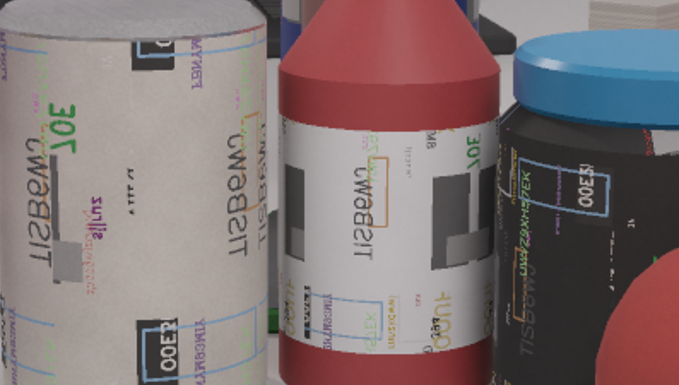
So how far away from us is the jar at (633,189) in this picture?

490 mm, roughly.

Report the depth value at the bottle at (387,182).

Its depth is about 539 mm.

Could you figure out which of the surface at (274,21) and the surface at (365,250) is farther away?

The surface at (274,21) sits farther back.

